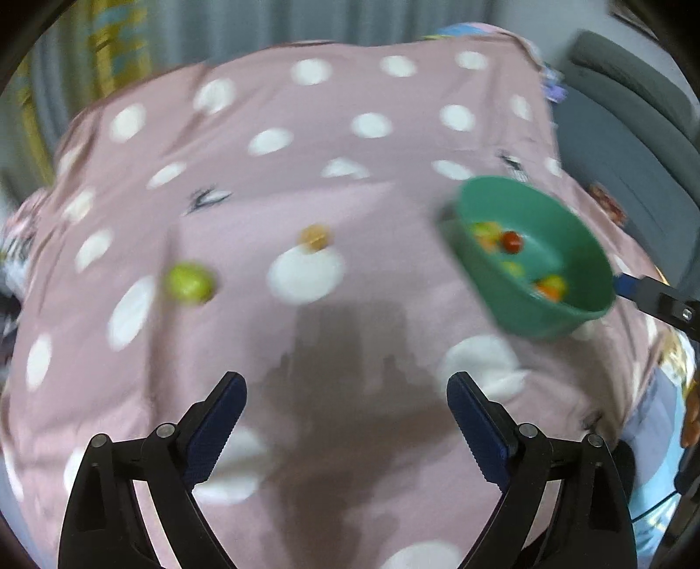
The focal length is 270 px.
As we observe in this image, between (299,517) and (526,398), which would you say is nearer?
(299,517)

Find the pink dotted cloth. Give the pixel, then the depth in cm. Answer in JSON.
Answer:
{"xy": [350, 144], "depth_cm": 42.4}

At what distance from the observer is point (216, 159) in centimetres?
39.1

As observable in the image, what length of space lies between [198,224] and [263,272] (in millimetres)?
100

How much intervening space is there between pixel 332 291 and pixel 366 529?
19.8cm

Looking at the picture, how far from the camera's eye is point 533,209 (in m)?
0.281

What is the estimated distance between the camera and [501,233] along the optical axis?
29.3 centimetres

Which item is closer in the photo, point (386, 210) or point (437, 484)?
point (437, 484)

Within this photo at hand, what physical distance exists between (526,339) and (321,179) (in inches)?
12.37

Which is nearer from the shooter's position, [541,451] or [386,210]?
[541,451]

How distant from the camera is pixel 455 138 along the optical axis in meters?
0.463

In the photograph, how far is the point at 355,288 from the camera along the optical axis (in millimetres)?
249

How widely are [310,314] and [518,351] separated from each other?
0.197 m

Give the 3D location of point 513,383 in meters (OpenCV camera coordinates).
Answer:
(0.124, 0.064, 0.167)

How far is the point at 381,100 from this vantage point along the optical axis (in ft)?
1.474

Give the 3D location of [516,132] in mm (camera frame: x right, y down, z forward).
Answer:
(391, -386, 447)

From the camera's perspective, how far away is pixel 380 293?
24.2 centimetres

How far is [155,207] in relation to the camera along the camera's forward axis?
0.313m

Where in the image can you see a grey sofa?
[626,131]
